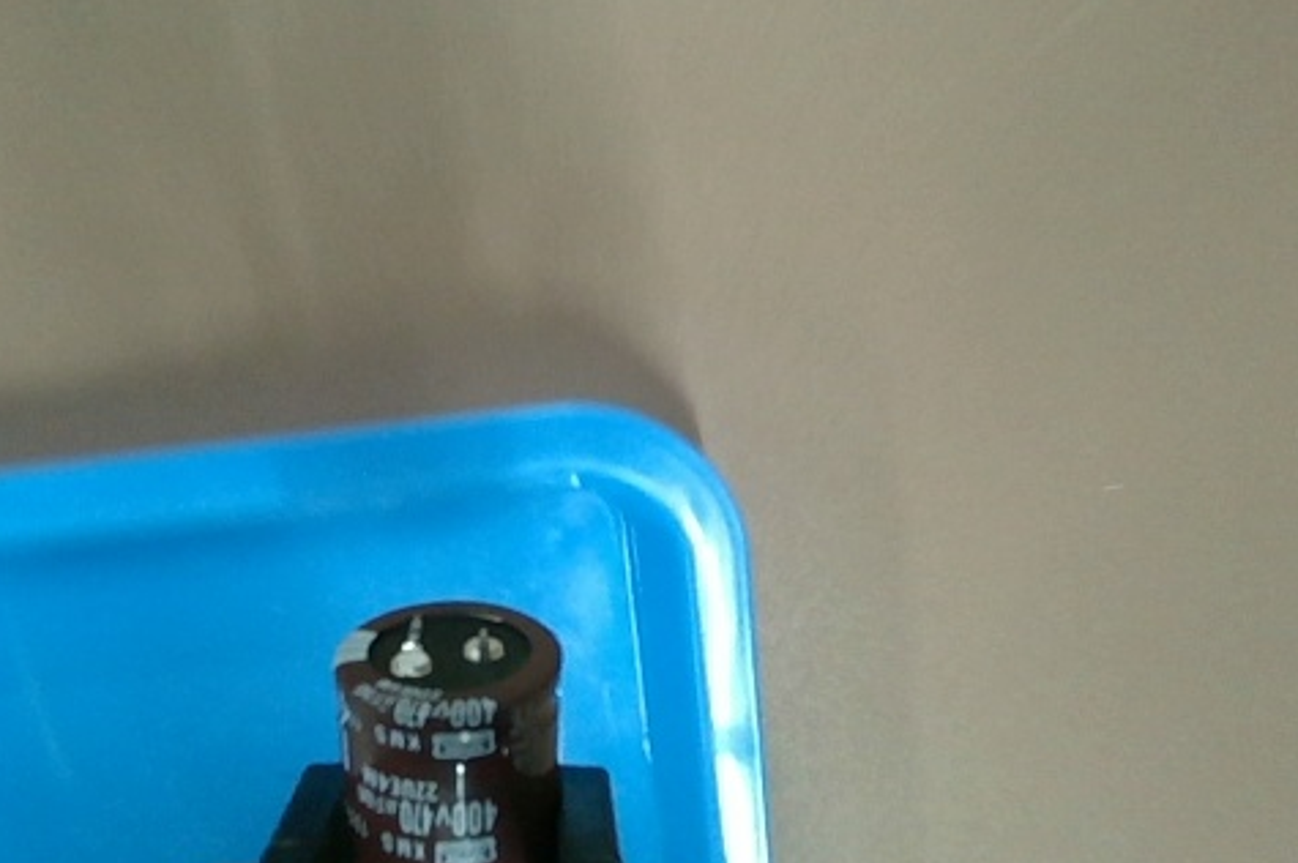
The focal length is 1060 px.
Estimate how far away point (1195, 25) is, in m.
0.225
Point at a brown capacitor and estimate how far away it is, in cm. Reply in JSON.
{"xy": [446, 684], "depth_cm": 13.0}
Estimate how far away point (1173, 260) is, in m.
0.237
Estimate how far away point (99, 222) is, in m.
0.238
